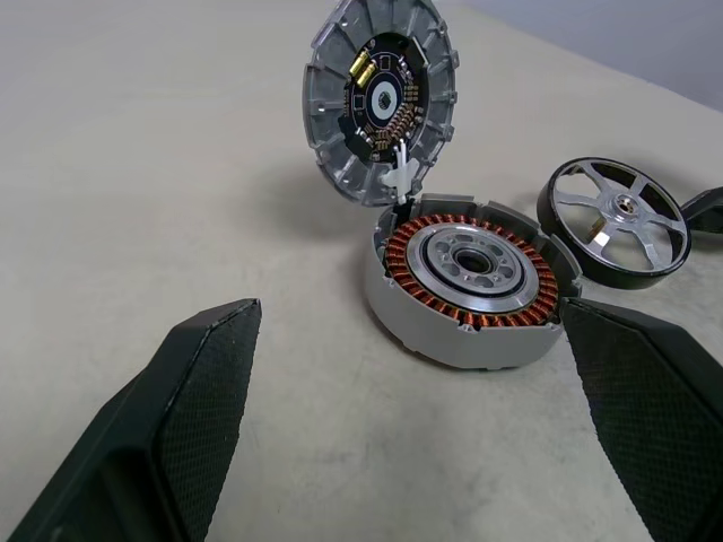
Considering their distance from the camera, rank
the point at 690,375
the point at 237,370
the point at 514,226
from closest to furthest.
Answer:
1. the point at 690,375
2. the point at 237,370
3. the point at 514,226

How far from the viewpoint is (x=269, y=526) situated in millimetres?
88

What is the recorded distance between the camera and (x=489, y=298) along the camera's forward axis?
0.13 m

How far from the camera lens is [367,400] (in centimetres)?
12.3

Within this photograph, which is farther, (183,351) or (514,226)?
(514,226)

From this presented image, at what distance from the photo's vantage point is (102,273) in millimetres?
141

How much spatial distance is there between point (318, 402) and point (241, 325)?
0.04m

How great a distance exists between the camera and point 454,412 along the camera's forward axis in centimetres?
12.4

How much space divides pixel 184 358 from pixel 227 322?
0.01 metres

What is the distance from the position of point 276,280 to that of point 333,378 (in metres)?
0.04

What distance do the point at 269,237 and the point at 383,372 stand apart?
2.75 inches

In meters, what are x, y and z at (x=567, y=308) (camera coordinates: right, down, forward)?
(0.047, 0.007, 0.098)

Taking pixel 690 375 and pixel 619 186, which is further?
pixel 619 186

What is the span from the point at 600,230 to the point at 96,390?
178mm

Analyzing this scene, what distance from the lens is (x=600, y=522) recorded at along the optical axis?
0.10 m

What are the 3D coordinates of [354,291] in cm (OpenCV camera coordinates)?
(-0.2, 0.5, 15.3)

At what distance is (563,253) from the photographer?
153 mm

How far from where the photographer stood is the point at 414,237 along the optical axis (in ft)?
0.50

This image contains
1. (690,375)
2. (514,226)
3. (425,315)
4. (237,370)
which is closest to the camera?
(690,375)

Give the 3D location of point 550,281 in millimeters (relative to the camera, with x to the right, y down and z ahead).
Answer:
(64, 1, 147)

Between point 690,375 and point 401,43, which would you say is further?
point 401,43

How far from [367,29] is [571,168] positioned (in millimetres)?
114

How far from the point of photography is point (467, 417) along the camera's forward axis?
0.12m
